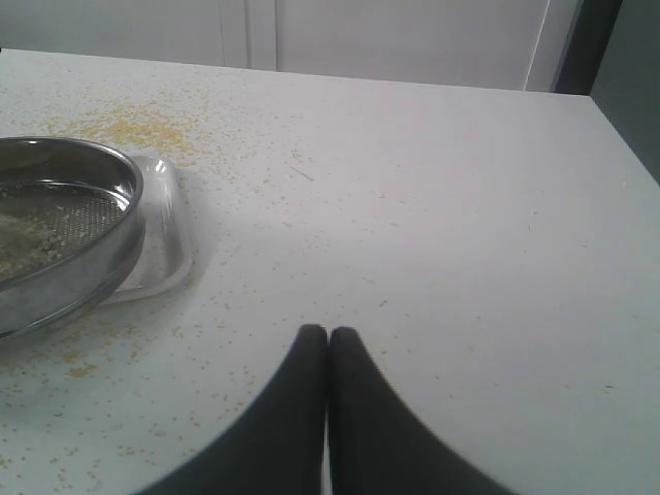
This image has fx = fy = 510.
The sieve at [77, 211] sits 16.1 in from the camera.
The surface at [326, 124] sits 22.8 in from the camera.
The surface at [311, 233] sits 16.5 in from the camera.
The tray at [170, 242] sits 15.7 in from the camera.
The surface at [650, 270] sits 15.6 in from the camera.
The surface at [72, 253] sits 11.6 in from the camera.
